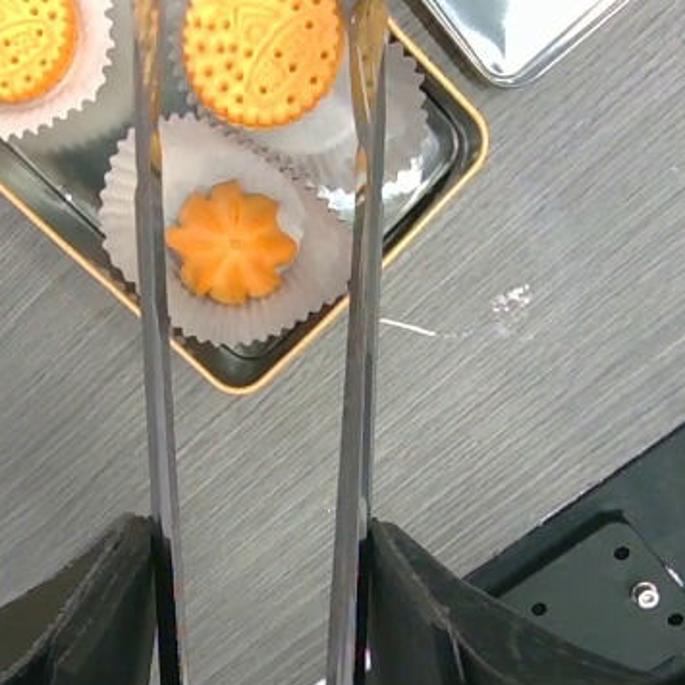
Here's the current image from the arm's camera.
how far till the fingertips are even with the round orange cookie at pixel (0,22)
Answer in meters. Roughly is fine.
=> 0.18 m forward.
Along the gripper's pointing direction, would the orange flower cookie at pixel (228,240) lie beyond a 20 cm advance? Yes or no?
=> no
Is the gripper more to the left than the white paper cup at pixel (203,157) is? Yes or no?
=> no
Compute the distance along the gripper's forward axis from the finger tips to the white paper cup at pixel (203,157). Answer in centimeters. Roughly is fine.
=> Around 16 cm forward.
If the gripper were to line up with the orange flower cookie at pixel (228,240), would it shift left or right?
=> I'm going with left.
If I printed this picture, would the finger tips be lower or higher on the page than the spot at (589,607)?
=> The finger tips are higher in the picture.
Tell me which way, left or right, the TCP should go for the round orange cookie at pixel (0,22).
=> I'd say left.
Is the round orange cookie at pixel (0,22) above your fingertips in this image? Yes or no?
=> Yes.
